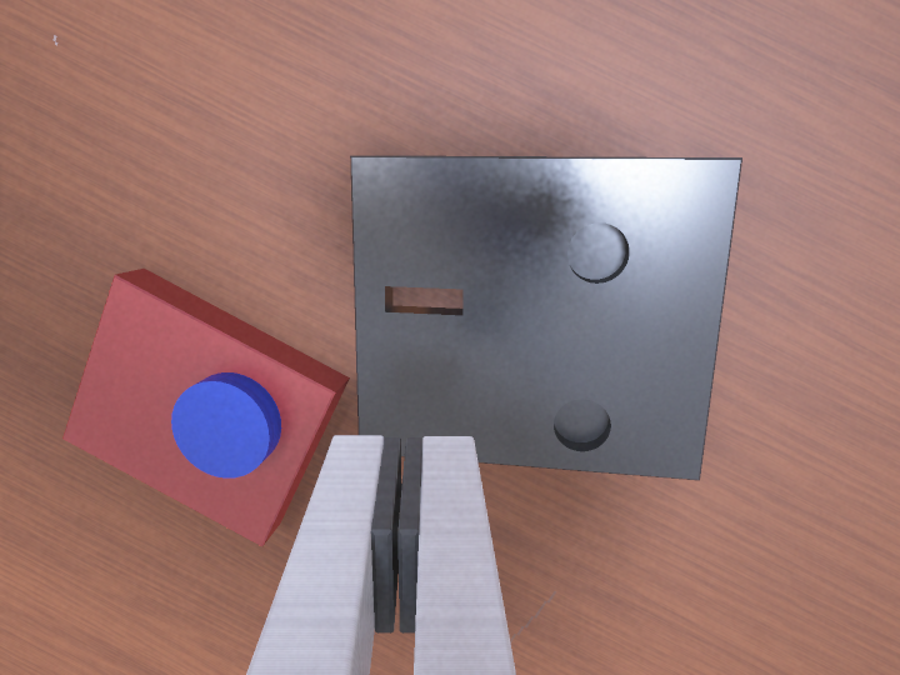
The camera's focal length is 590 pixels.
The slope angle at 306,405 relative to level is 0°.
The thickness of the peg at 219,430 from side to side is 1 inch.
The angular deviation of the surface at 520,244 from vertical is 90°.
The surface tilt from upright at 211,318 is 1°.
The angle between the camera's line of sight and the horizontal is 73°.
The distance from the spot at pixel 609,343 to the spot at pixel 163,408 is 5 inches.
